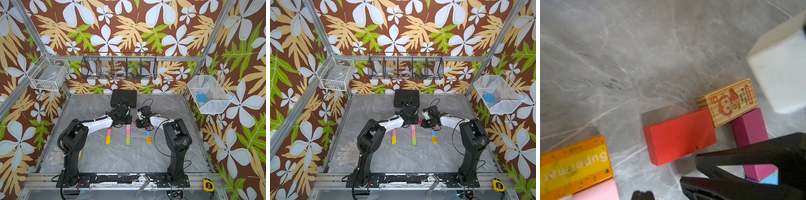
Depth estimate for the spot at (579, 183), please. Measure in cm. That's 11.9 cm.
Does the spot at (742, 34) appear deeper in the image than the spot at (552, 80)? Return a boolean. true
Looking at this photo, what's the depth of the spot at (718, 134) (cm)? I'd estimate 20.1 cm.
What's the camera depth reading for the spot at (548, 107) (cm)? 12.6 cm, roughly.
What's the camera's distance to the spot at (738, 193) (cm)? The spot at (738, 193) sits about 11.8 cm away.
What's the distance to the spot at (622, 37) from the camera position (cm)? Depth: 16.0 cm.
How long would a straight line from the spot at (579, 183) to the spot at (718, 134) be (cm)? I get 13.5 cm.
